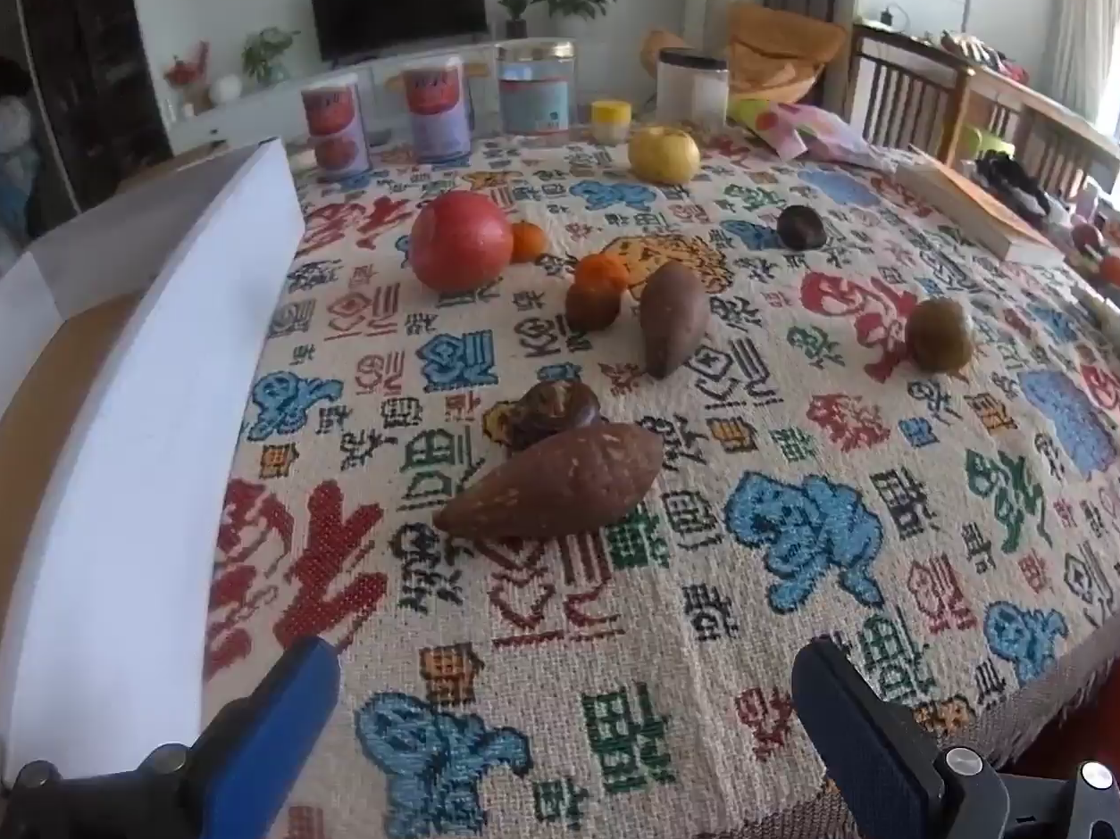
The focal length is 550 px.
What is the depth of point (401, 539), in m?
0.223
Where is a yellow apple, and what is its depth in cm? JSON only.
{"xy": [660, 153], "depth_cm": 42.1}
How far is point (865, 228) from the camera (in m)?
0.412
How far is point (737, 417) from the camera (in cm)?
26.1
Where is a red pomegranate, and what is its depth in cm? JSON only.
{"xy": [462, 242], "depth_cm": 29.5}
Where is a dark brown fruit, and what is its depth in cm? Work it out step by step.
Location: (580, 479)
Opposite edges: (438, 512), (662, 461)
Span in the image = sqrt((662 - 438)^2 + (512 - 461)^2) = 230 px
Actual span: about 8.8 cm
Distance from the camera = focal length * actual span / span in the image = 550 * 8.8 / 230 = 21.0 cm
